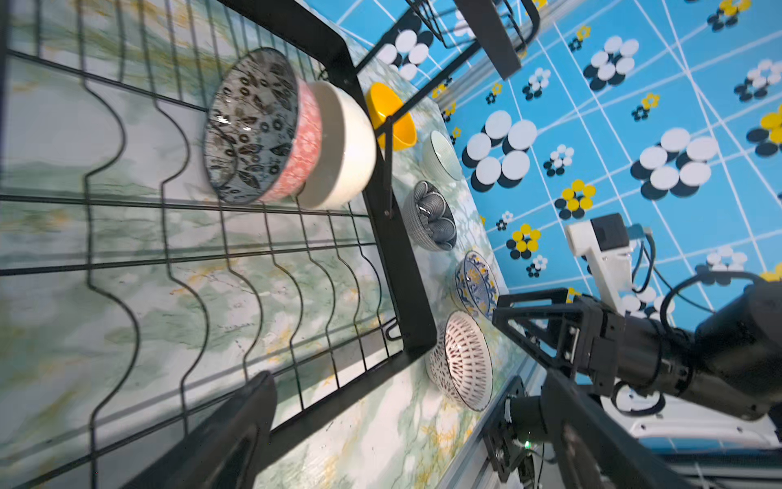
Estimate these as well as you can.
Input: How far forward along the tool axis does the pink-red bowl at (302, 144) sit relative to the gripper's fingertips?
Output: 5.6 in
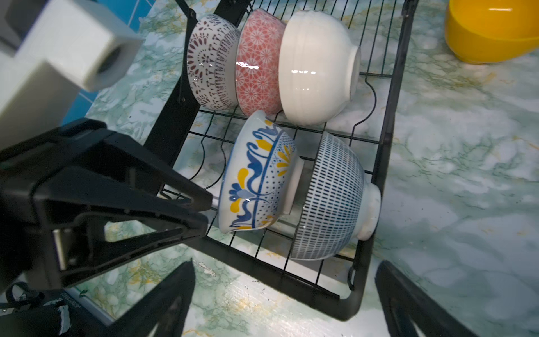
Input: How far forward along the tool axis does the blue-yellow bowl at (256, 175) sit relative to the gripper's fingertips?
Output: 2.6 in
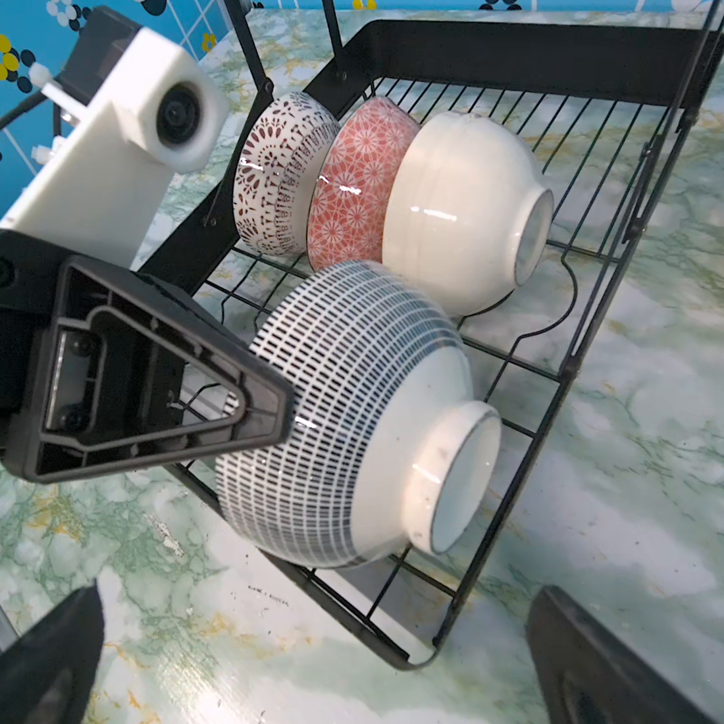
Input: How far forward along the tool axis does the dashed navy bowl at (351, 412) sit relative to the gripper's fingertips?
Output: 1.9 in
